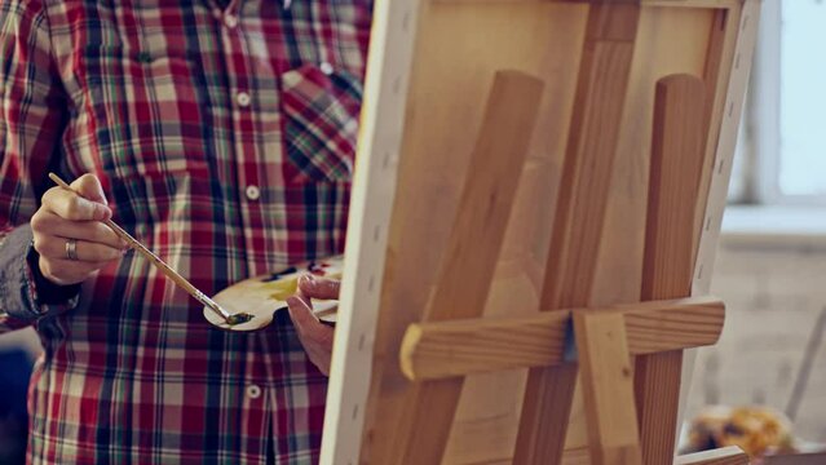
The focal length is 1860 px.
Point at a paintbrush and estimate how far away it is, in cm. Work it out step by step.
Position in the image: (166, 269)
Endpoints: (49, 176), (241, 323)
Span in pixels = √((241 - 49)² + (323 - 176)²) = 242 px
True span ≈ 23.2 cm
Distance from the camera = focal length · true span / span in pixels = 1860 · 23.2 / 242 = 178.3 cm
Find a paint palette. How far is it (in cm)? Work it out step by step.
Position in the image: (274, 296)
Endpoints: (204, 315), (340, 277)
Span in pixels = √((340 - 204)² + (315 - 277)²) = 141 px
True span ≈ 14.3 cm
Distance from the camera = focal length · true span / span in pixels = 1860 · 14.3 / 141 = 188.6 cm
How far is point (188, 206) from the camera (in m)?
1.999
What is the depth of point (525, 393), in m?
1.670
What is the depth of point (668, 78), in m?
1.675
